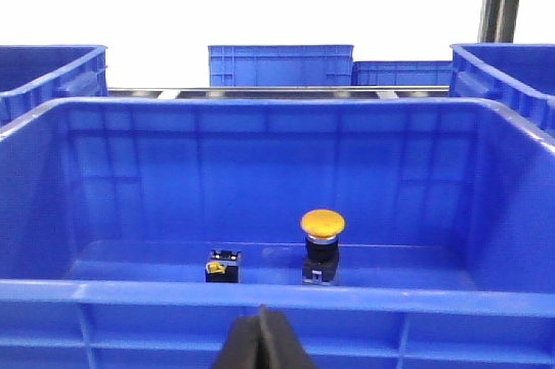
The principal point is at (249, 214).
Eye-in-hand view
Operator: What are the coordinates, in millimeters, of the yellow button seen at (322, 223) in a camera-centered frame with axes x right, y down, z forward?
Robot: (64, 8, 444)
